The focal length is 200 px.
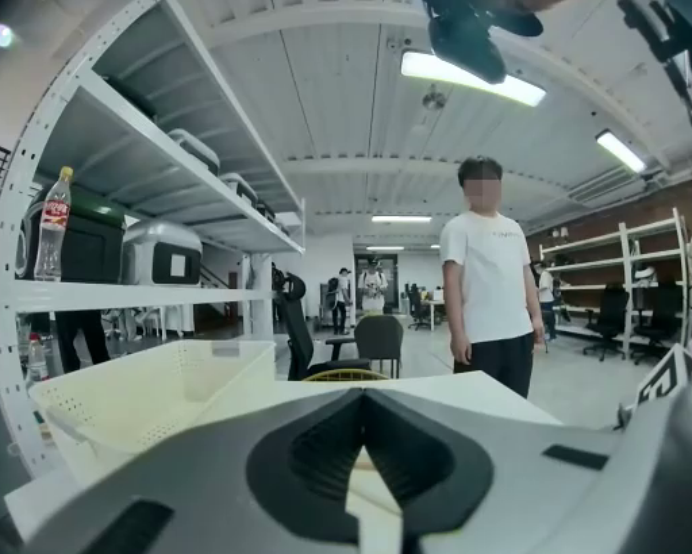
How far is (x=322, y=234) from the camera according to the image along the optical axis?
5325mm

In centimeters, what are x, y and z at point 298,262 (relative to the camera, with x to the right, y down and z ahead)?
(-126.4, -37.8, 534.5)

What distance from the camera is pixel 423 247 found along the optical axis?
514.2cm

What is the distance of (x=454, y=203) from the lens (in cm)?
384.1

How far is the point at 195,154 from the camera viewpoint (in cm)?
68.7

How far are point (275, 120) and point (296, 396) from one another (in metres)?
2.577

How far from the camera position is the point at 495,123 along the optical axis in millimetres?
1669

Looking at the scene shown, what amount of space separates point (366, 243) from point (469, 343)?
4489mm

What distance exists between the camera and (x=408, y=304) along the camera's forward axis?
5.130 meters

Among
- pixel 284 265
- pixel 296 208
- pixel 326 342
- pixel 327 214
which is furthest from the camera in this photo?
pixel 284 265

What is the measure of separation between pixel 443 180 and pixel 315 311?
4110mm

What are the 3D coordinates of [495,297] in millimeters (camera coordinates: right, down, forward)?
(652, 86, 757)

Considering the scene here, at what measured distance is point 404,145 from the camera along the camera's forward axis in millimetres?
2324

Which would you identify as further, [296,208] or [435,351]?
[435,351]

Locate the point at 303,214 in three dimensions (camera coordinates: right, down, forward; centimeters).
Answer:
(-43.3, -63.6, 202.3)

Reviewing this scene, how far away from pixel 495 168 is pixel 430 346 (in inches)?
123.62

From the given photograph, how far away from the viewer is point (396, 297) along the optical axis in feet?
17.074

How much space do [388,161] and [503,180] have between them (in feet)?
6.103

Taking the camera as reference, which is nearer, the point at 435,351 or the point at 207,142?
the point at 207,142

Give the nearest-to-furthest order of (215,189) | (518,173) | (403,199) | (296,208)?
(215,189) → (296,208) → (518,173) → (403,199)

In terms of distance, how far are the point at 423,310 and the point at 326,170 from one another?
3952 mm

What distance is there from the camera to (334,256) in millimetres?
5302

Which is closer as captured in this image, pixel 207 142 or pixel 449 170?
pixel 207 142
